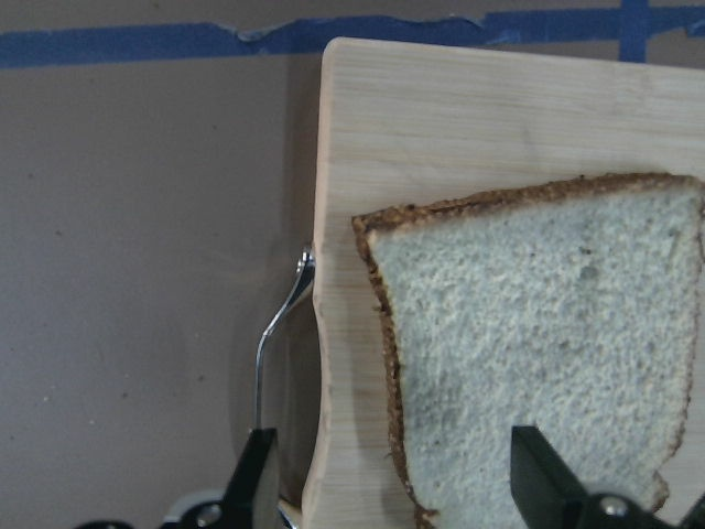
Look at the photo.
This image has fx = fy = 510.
**Question:** Locate the bread and estimate the distance from the camera (cm). Format: JSON
**Answer:** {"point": [540, 353], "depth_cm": 16.2}

**Question:** Has the cutting board at (x=441, y=121) got more than 10 centimetres of space between it and the camera? Format: JSON
**Answer:** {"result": true}

